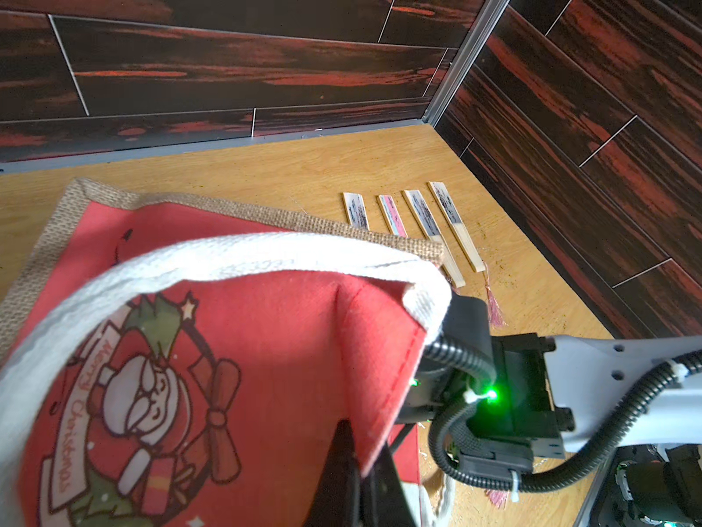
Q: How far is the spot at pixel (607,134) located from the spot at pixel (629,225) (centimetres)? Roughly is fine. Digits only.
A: 17
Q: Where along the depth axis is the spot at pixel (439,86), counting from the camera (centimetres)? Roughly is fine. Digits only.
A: 73
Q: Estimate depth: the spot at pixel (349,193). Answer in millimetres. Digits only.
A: 530
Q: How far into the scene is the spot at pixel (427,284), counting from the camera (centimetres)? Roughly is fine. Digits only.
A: 10
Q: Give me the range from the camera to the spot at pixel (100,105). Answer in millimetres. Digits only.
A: 375
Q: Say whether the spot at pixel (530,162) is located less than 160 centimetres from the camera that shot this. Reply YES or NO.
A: YES
